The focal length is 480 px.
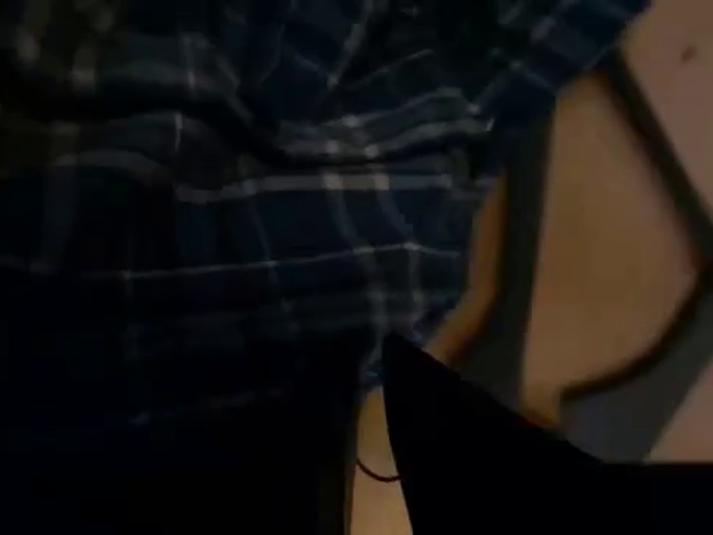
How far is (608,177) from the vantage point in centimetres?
26.2

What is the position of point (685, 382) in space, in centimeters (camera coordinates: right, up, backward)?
(16.6, -5.8, -25.3)

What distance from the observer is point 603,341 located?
0.27m

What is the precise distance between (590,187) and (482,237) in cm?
6.2

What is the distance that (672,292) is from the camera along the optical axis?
254mm

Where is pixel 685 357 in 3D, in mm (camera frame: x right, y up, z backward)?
(165, -45, -253)

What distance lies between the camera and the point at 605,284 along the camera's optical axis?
0.27 m

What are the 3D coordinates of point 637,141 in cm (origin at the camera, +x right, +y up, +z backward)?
(14.3, 6.4, -25.5)

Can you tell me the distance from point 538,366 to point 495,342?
0.087 ft

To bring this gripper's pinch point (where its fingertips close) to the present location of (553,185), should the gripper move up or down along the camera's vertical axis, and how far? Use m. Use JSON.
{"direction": "up", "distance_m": 0.066}

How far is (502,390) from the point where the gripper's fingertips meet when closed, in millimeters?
206

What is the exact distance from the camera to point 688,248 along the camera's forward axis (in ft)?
0.82

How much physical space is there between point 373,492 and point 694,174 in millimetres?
268

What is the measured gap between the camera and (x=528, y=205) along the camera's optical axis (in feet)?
0.91

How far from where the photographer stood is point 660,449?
0.26m

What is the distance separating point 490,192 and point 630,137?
0.239ft

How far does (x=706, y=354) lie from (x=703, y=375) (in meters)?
0.01

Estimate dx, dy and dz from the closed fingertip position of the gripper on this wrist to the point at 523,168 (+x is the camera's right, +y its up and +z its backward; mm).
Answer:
(91, 76, -167)

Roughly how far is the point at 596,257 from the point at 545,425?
10.0 cm

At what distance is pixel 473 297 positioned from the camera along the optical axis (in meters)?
0.29

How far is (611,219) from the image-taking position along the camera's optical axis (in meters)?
0.26
